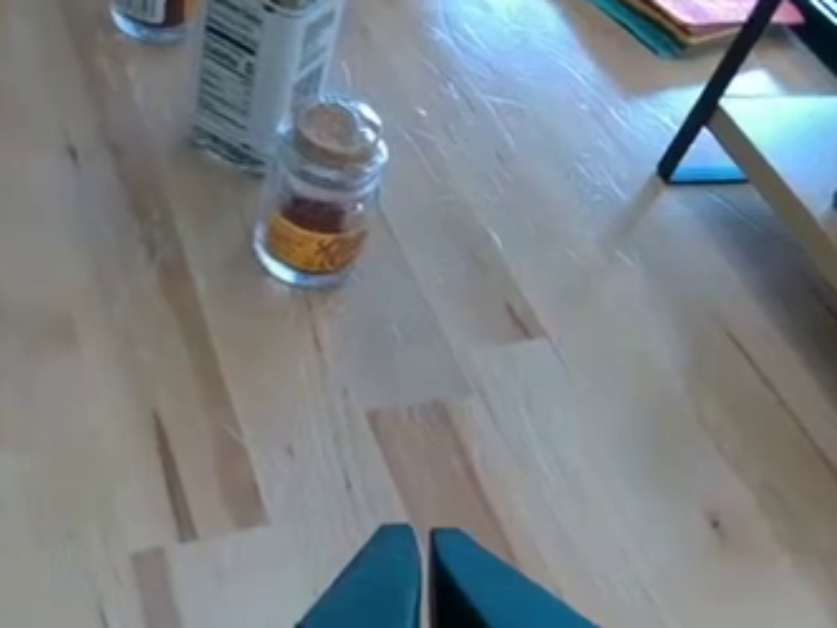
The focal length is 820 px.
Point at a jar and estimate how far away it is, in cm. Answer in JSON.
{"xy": [318, 200], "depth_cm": 27.9}
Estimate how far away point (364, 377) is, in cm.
29.2
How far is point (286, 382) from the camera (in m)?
0.283
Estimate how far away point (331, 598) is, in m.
0.082
